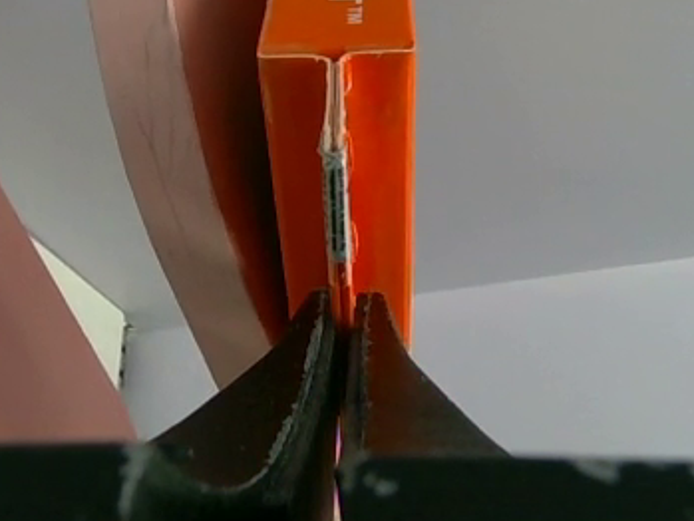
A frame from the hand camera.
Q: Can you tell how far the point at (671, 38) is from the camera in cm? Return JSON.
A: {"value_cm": 54.1}
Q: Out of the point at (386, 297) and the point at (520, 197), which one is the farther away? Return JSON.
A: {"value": "point at (520, 197)"}
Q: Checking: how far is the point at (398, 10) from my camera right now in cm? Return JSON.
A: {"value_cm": 12.5}
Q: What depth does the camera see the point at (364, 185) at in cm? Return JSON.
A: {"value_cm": 13.3}
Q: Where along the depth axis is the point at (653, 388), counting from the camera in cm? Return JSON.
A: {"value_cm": 79.8}
